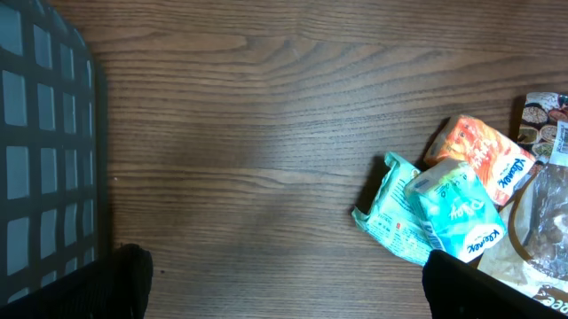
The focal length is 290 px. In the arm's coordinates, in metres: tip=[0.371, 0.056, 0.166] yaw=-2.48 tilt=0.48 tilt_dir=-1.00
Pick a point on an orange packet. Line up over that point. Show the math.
Orange packet: at (470, 142)
Spot straight below the gripper: (275, 200)
Gap right in the picture ≈ 0.170 m
Gap up in the picture ≈ 0.054 m
Picture right, in the arm's axes = (cos(yaw), sin(yaw)) = (cos(-2.48), sin(-2.48)) = (-0.789, -0.614)
Picture up, in the arm's axes = (-sin(yaw), cos(yaw)) = (0.614, -0.789)
Move = gap right · picture right + gap up · picture up = 0.170 · (-0.789, -0.614) + 0.054 · (0.614, -0.789) = (-0.101, -0.147) m
Target = tip + move = (0.371, 0.056) + (-0.101, -0.147) = (0.270, -0.091) m
Length of the move = √((-0.101)² + (-0.147)²) = 0.178 m
Lined up before the move (within 0.02 m)? 0.178 ≥ 0.02, so no
